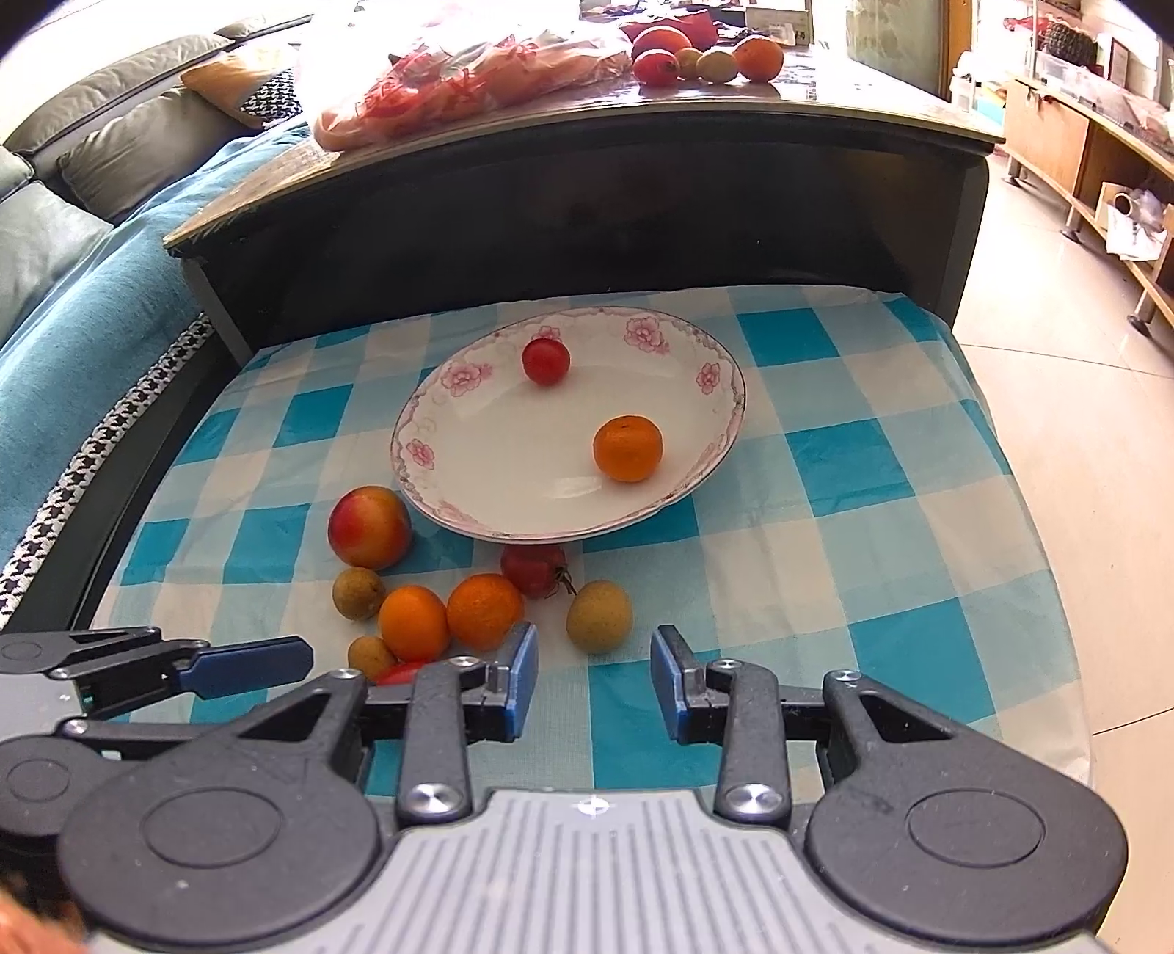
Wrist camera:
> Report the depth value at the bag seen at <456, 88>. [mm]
268 mm or so.
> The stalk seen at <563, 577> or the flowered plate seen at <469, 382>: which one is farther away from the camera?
The flowered plate lies farther out.
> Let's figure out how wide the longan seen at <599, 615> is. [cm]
Roughly 2.7 cm.
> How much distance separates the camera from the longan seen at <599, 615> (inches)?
Its depth is about 8.4 in.
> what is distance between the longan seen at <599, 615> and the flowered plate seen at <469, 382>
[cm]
The distance is about 17.5 cm.
